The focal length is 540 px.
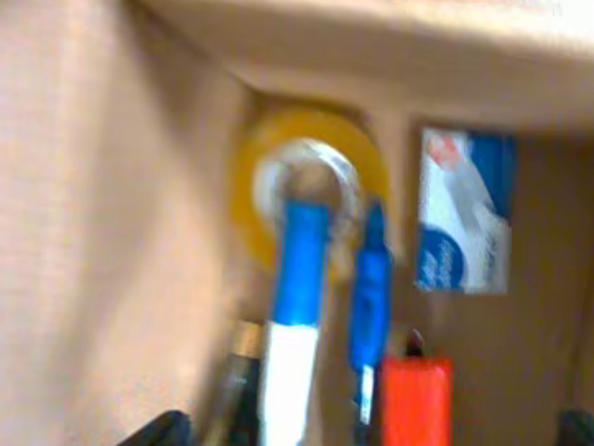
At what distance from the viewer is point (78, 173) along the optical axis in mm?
106

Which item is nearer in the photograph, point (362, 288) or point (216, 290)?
point (362, 288)

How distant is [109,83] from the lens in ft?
0.356

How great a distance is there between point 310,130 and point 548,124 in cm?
7.5

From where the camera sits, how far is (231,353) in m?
0.202

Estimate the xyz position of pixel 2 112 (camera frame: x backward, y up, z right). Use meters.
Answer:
(-0.109, 0.020, -0.054)

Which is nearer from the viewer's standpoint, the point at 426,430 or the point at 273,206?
the point at 426,430

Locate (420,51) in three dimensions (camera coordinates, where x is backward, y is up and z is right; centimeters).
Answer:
(-10.3, 3.3, 2.4)

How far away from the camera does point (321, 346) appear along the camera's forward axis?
0.199m

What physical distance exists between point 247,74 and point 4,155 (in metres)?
0.073

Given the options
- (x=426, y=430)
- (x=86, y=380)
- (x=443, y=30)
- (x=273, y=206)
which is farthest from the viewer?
(x=273, y=206)

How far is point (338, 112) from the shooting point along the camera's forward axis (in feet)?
0.611

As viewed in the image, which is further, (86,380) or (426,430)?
(426,430)

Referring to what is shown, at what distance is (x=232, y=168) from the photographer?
0.608 ft

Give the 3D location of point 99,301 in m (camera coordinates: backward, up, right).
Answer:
(-0.118, -0.017, -0.041)

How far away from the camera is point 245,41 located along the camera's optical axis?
12.5cm

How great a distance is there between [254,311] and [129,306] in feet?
0.250

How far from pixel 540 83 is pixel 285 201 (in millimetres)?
101

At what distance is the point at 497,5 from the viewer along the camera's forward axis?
18.1cm

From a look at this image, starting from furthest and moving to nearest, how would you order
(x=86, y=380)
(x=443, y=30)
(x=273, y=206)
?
(x=273, y=206) > (x=86, y=380) > (x=443, y=30)

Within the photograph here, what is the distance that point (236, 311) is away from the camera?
0.671 feet

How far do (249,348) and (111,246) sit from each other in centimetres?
9.1

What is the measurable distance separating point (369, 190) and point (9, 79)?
105mm
